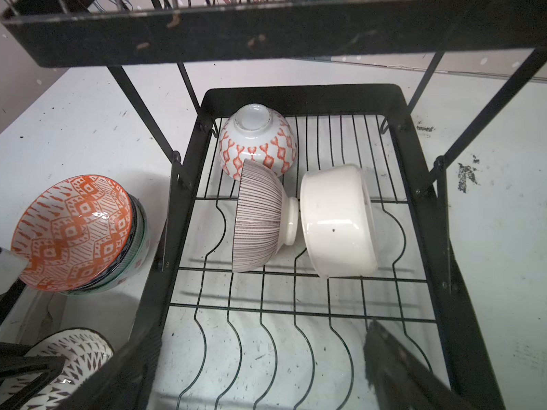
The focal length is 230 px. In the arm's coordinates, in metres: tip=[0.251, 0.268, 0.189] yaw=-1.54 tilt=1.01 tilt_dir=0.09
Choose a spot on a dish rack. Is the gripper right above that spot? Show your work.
Dish rack: at (255, 360)
Spot straight below the gripper: (274, 344)
Error right in the image ≈ -0.020 m
Error up in the image ≈ -0.014 m
Image right, in the arm's axes = (cos(yaw), sin(yaw)) = (cos(-1.54), sin(-1.54)) = (0.031, -1.000)
Image up, in the arm's axes = (-sin(yaw), cos(yaw)) = (1.000, 0.031)
Move = error right × image right + error up × image up = -0.020 × (0.031, -1.000) + (-0.014) × (1.000, 0.031) = (-0.015, 0.020) m
Target = tip + move = (0.251, 0.268) + (-0.015, 0.020) = (0.236, 0.288) m
Length of the move = √((-0.015)² + 0.020²) = 0.025 m
Lined up (within 0.02 m)? 0.025 ≥ 0.02, so no
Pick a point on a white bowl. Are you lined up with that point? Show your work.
White bowl: at (255, 137)
Spot straight below the gripper: (274, 344)
Error right in the image ≈ -0.015 m
Error up in the image ≈ 0.206 m
Image right, in the arm's axes = (cos(yaw), sin(yaw)) = (cos(-1.54), sin(-1.54)) = (0.031, -1.000)
Image up, in the arm's axes = (-sin(yaw), cos(yaw)) = (1.000, 0.031)
Move = error right × image right + error up × image up = -0.015 × (0.031, -1.000) + 0.206 × (1.000, 0.031) = (0.206, 0.021) m
Target = tip + move = (0.251, 0.268) + (0.206, 0.021) = (0.457, 0.289) m
Length of the move = √(0.206² + 0.021²) = 0.207 m
Lined up (within 0.02 m)? 0.207 ≥ 0.02, so no
